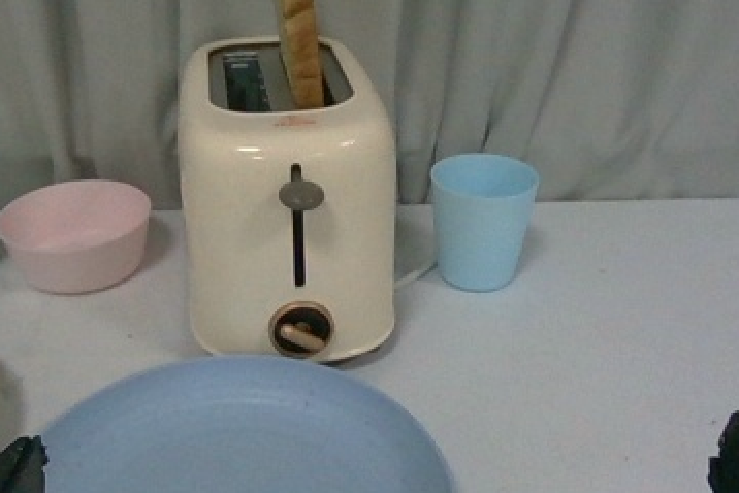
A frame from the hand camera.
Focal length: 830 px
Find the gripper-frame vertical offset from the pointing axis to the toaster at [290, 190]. down by 12.4 centimetres
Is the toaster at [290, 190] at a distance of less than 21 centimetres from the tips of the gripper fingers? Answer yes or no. no
